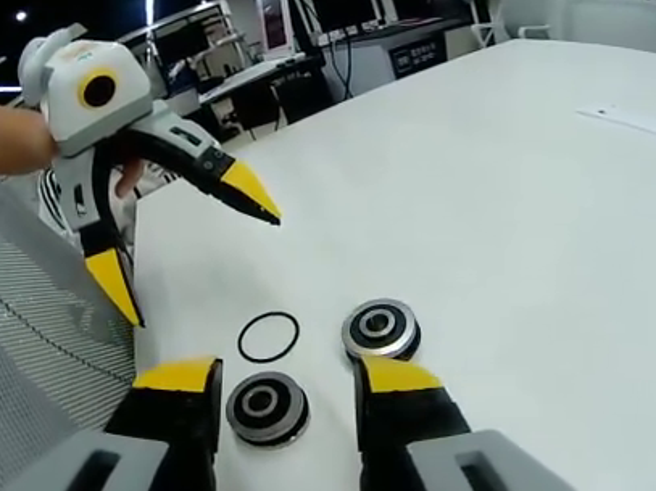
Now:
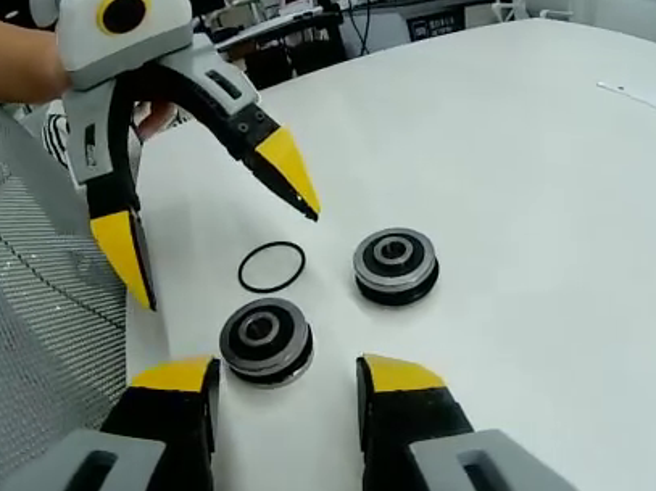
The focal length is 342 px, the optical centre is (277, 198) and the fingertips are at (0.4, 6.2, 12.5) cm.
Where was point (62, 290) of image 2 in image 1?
[71, 352]
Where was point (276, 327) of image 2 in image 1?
[275, 399]
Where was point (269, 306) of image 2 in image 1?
[268, 380]
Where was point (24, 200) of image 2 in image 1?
[27, 269]
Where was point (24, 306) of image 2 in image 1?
[39, 372]
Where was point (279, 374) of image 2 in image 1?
[280, 439]
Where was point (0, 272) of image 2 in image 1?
[13, 342]
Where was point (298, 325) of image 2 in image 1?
[294, 394]
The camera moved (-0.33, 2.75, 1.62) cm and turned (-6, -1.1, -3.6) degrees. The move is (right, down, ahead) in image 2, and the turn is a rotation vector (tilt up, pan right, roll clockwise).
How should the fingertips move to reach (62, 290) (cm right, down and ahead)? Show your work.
Match in image 1: (71, 352)
Lens distortion: too large to triangulate
Depth ≈ 19.7 cm
Right of the camera ≈ -14.9 cm
Down from the camera ≈ 6.4 cm
From the fingertips = (right, down, depth) - fingertips = (-14.9, 6.4, 19.7) - (0.4, 6.2, 12.5) = (-15.3, 0.2, 7.2) cm
Between the fingers? no
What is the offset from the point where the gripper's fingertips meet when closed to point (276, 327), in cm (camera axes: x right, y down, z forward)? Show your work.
Match in image 1: (275, 399)
Lens distortion: too large to triangulate
Depth ≈ 14.4 cm
Right of the camera ≈ 0.0 cm
Down from the camera ≈ 5.7 cm
From the fingertips = (right, down, depth) - fingertips = (0.0, 5.7, 14.4) - (0.4, 6.2, 12.5) = (-0.4, -0.5, 1.9) cm
Between the fingers? no
